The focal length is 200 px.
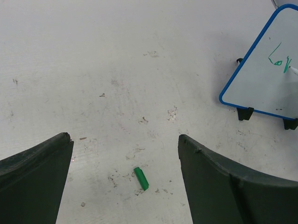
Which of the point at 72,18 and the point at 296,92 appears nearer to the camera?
the point at 72,18

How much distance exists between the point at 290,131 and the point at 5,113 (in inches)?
25.93

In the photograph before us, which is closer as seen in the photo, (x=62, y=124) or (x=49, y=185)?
(x=49, y=185)

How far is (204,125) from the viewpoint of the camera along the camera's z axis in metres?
0.46

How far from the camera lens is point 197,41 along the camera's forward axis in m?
0.53

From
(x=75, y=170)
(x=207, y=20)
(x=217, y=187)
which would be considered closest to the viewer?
(x=217, y=187)

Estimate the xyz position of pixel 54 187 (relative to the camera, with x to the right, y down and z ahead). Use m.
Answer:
(-0.054, 0.043, 0.110)

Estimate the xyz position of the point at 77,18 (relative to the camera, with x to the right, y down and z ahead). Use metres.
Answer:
(-0.152, -0.199, 0.416)

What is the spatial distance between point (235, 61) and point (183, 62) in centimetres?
16.5

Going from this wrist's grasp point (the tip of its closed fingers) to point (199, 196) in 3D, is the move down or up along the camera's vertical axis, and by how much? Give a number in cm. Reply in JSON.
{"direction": "down", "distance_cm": 2.4}

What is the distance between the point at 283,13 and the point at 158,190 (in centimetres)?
38.0

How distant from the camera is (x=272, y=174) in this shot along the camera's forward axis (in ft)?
1.62

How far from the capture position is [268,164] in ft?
1.64

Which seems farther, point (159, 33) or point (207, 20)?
point (207, 20)

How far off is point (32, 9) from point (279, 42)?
485 millimetres

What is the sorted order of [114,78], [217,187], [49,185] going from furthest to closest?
1. [114,78]
2. [49,185]
3. [217,187]

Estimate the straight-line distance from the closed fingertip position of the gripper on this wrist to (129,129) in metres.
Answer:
0.24

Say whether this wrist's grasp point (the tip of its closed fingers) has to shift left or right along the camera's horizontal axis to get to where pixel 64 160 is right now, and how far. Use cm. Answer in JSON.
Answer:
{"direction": "left", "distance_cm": 3.7}

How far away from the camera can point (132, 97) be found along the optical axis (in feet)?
1.35

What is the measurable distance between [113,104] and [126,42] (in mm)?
150

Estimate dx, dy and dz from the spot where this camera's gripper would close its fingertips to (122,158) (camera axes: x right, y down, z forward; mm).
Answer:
(-30, 67, 221)

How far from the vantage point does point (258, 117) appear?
0.53m

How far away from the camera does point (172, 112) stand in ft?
1.44

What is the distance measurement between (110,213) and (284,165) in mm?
434

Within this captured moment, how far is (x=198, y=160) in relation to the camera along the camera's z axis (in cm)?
10.4

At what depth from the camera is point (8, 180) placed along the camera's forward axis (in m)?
0.07

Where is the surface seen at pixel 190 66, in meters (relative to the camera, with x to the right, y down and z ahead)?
(0.100, -0.108, 0.495)
